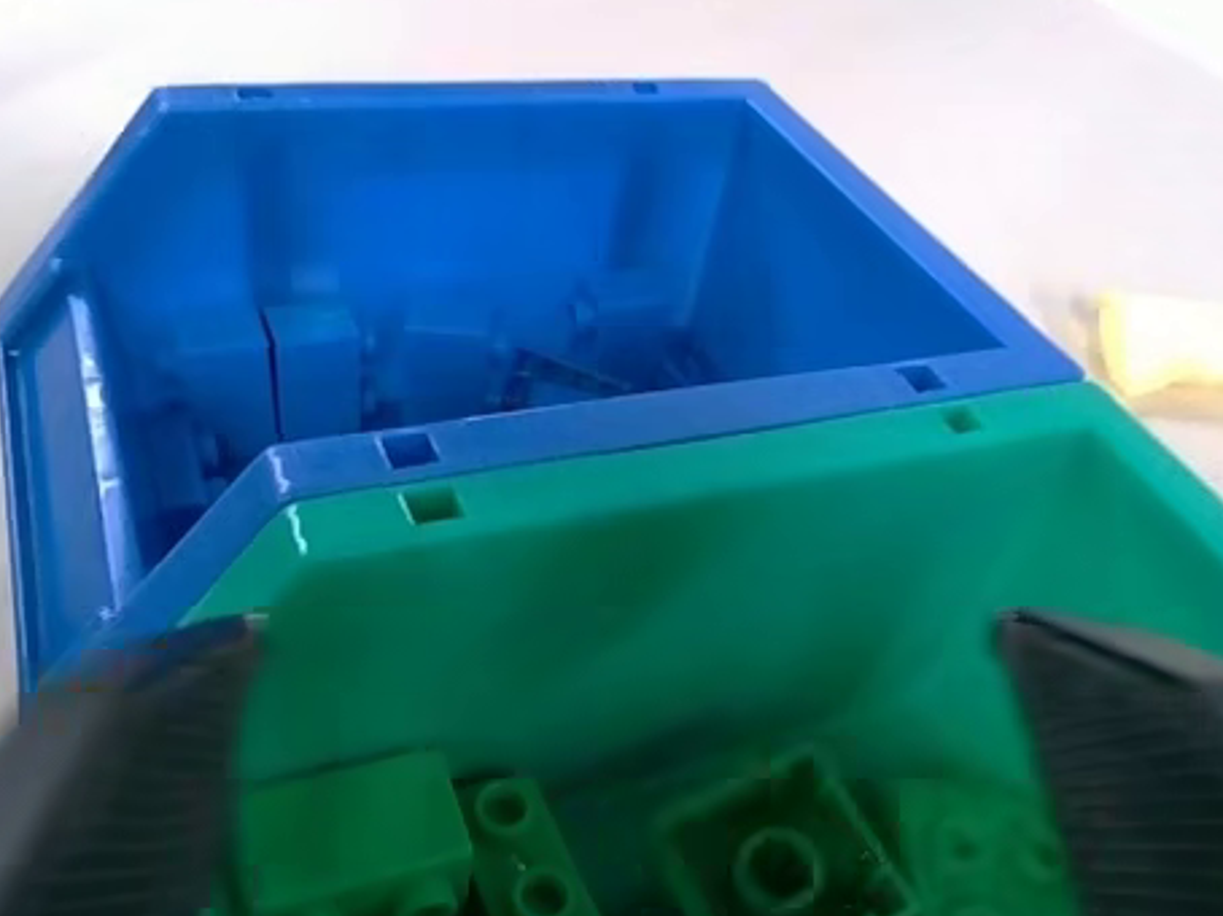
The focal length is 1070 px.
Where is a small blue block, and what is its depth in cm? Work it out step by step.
Position in the image: (319, 346)
Endpoints: (276, 374), (361, 363)
Apparent size = sqrt((361 - 276)^2 + (374 - 363)^2) = 86 px
True size: about 1.9 cm
Depth = focal length * true size / apparent size = 1070 * 1.9 / 86 = 23.6 cm
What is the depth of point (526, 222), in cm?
24.8
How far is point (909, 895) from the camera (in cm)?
17.3
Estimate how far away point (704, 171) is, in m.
0.259
